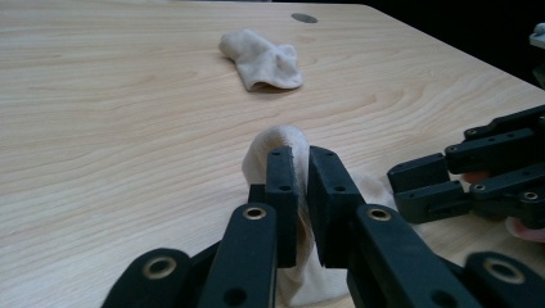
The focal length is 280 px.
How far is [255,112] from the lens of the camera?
0.264 metres

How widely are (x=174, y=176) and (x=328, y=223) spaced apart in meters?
0.142

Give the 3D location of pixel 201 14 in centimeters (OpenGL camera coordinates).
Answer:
(-11.0, 21.5, -42.7)

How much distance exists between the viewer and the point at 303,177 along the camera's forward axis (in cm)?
11.3

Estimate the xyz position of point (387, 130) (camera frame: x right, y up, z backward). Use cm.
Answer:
(11.5, 2.4, -28.0)

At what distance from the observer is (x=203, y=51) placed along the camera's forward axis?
0.339 metres

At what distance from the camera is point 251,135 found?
0.787ft

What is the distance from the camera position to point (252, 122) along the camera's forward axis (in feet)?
0.829

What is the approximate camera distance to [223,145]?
0.734ft

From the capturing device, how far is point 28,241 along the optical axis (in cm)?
14.6

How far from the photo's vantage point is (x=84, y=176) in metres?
0.181

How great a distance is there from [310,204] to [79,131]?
0.647 feet

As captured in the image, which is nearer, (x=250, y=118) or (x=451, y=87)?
(x=250, y=118)

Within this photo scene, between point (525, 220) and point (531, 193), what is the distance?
0.62 inches

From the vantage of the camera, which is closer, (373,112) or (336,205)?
(336,205)

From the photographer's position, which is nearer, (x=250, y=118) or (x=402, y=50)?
(x=250, y=118)

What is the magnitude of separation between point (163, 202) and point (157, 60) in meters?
0.193
